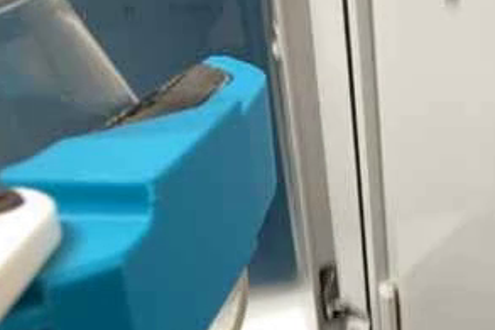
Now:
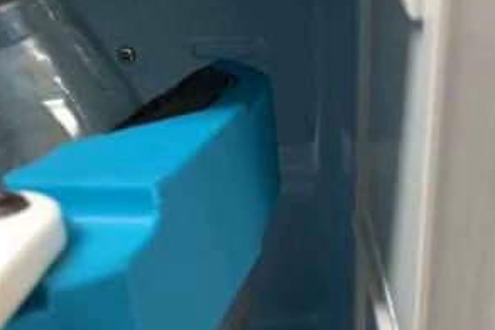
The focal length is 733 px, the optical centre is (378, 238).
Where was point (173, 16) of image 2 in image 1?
out of view
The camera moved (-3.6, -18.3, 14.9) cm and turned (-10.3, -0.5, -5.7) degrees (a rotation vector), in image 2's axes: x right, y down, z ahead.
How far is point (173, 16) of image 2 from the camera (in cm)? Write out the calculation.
Match in image 1: out of view, so can't triangulate
Estimated depth ≈ 31.7 cm
